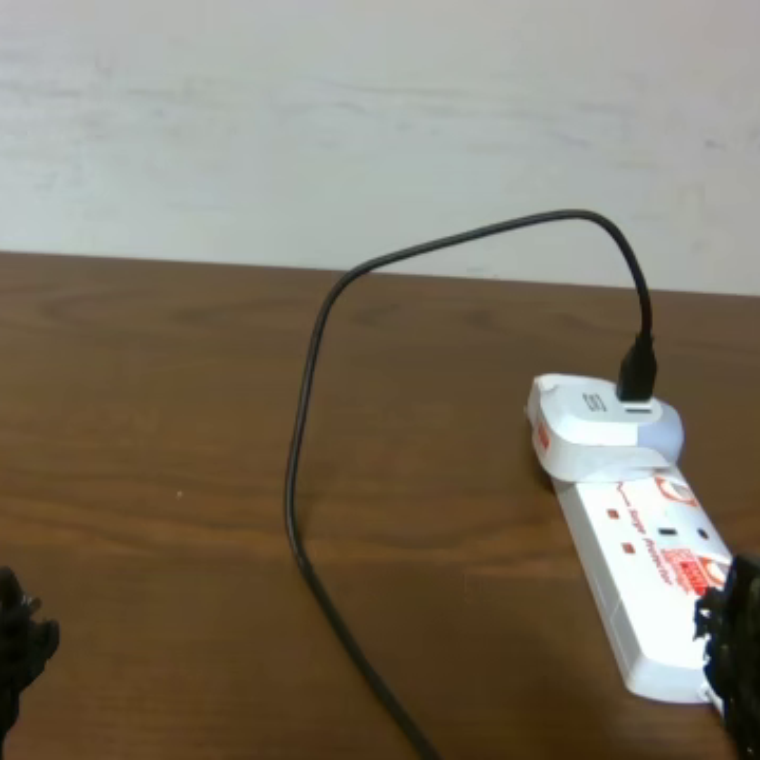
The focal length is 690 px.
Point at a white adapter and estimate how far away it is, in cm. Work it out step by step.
Position in the image: (653, 552)
Endpoints: (586, 378), (707, 700)
Size in the image = √((707 − 586)² + (700 − 378)²) = 344 px
Actual size ≈ 16.2 cm
Depth = focal length × actual size ÷ size in the image = 690 × 16.2 ÷ 344 = 32.5 cm
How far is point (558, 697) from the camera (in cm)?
26.3
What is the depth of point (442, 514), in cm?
34.6
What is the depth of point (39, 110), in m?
0.550
